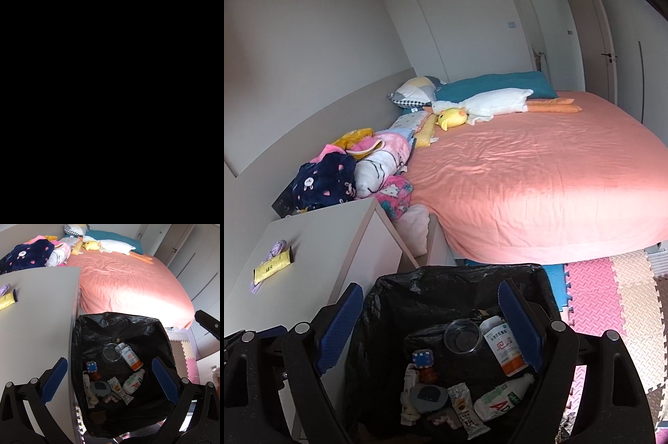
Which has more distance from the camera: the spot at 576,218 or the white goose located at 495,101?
the white goose located at 495,101
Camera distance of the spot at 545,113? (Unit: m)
1.188 m
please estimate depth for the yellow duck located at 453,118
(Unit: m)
1.284 m
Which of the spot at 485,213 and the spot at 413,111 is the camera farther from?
the spot at 413,111
